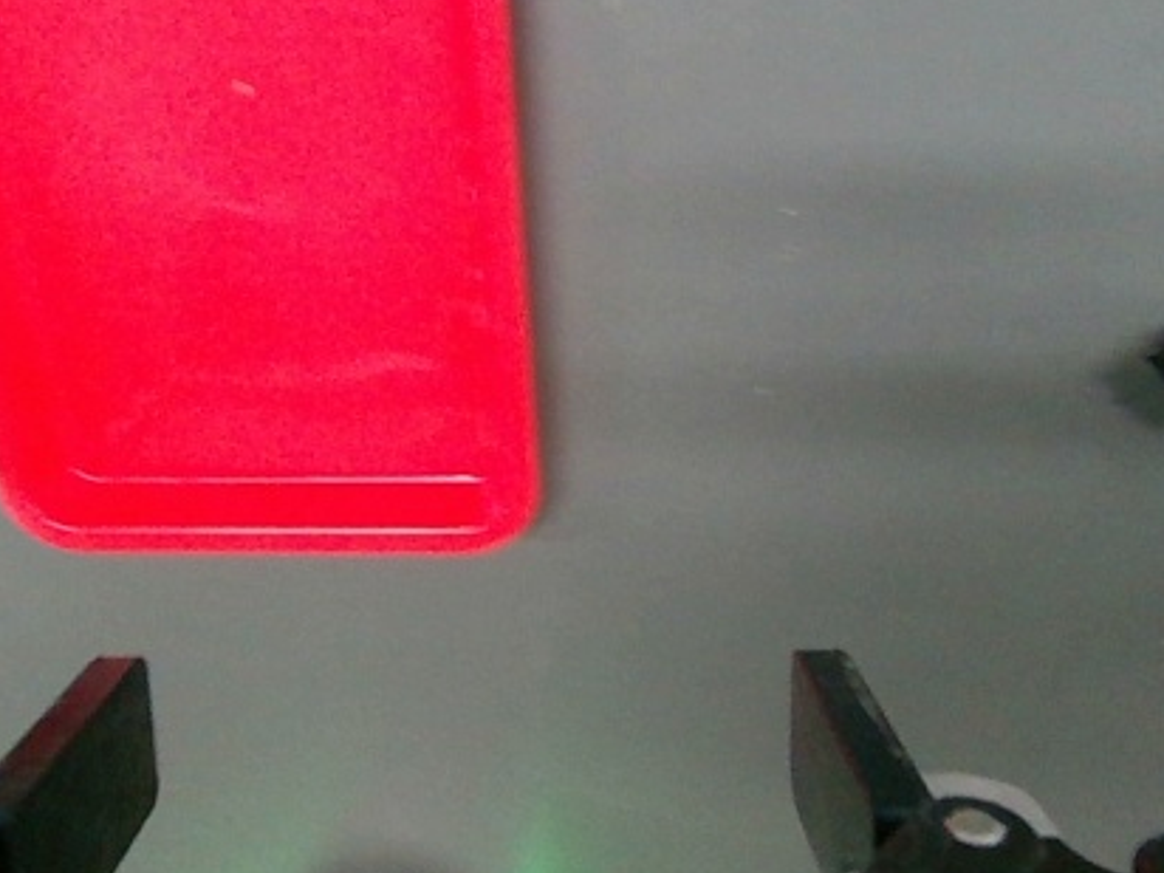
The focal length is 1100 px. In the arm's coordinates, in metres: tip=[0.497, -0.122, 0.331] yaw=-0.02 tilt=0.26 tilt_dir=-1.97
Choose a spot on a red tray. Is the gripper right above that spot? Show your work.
Red tray: at (227, 159)
Where the gripper would land: (596, 201)
Gap right in the picture ≈ -0.163 m
Gap up in the picture ≈ 0.021 m
Picture right, in the arm's axes = (cos(yaw), sin(yaw)) = (cos(-0.02), sin(-0.02)) = (1.000, -0.020)
Picture up, in the arm's axes = (-sin(yaw), cos(yaw)) = (0.020, 1.000)
Move = gap right × picture right + gap up × picture up = -0.163 × (1.000, -0.020) + 0.021 × (0.020, 1.000) = (-0.163, 0.024) m
New position = tip + move = (0.497, -0.122) + (-0.163, 0.024) = (0.334, -0.098) m
Length of the move = √((-0.163)² + 0.024²) = 0.165 m
Lined up (within 0.02 m)? 0.165 ≥ 0.02, so no
